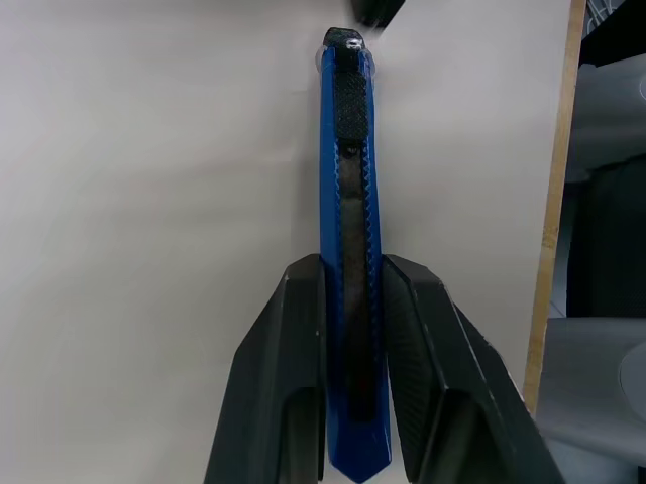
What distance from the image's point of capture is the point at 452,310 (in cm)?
7.1

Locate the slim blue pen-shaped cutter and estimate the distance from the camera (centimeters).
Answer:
[350, 252], 9.2 centimeters

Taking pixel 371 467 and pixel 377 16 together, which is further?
pixel 377 16

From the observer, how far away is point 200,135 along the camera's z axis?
0.356ft

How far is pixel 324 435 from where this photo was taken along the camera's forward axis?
6.4 cm

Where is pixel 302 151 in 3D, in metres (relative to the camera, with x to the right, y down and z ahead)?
(-0.006, -0.026, 0.112)

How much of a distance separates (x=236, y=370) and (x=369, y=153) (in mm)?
61

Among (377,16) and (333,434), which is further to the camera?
(377,16)

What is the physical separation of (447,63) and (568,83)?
4.1cm

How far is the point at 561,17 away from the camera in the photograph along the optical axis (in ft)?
0.432

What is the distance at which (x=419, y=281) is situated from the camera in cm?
7.8

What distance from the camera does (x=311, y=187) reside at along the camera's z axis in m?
0.110

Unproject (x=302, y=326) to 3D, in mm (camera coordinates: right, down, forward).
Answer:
(-3, 14, 67)

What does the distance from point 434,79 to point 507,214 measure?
0.153 ft

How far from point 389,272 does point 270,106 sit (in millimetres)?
60

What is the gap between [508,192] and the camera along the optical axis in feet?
0.379

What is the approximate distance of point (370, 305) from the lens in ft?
0.297
